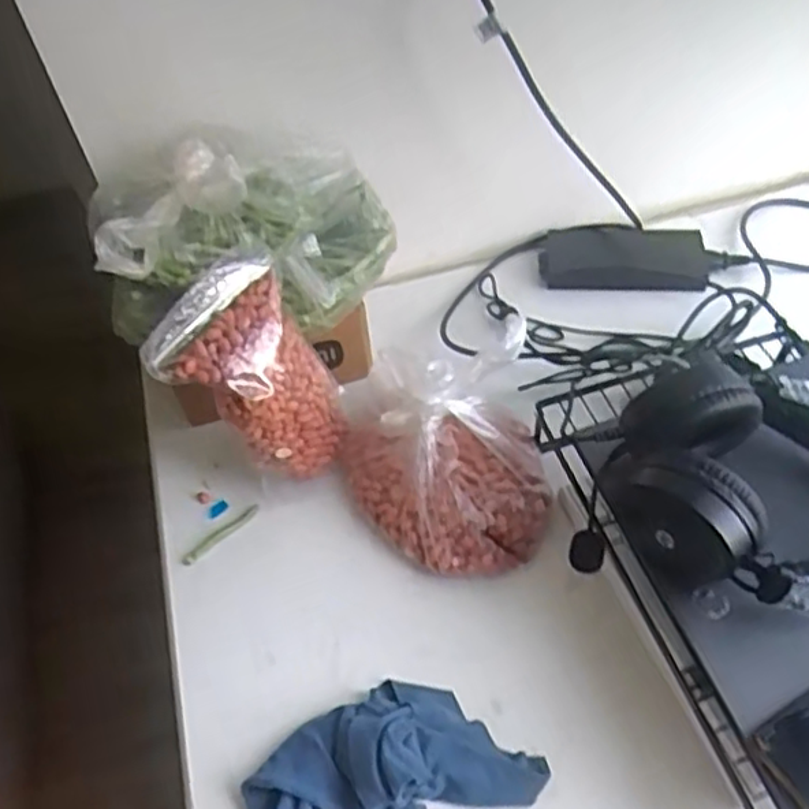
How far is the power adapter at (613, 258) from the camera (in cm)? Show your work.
Endpoints: (538, 256), (708, 258)
True size ≈ 20.1 cm
Size in pixels = sqrt((708 - 538)^2 + (258 - 256)^2) = 170 px
Focal length ≈ 780 px
Depth = focal length * true size / size in pixels = 780 * 20.1 / 170 = 92.2 cm
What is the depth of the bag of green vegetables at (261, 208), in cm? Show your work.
Endpoints: (88, 230), (395, 230)
True size ≈ 28.3 cm
Size in pixels = 395 - 88 = 307 px
Depth = focal length * true size / size in pixels = 780 * 28.3 / 307 = 71.9 cm
